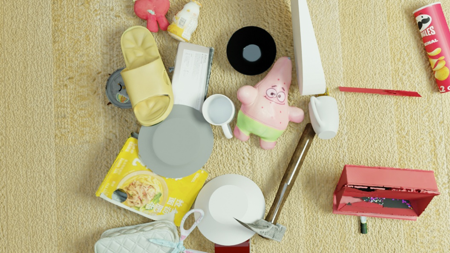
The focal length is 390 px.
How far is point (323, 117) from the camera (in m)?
0.906
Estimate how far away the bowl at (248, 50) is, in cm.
99.1
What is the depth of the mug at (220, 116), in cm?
96.2
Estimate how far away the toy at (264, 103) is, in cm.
95.7
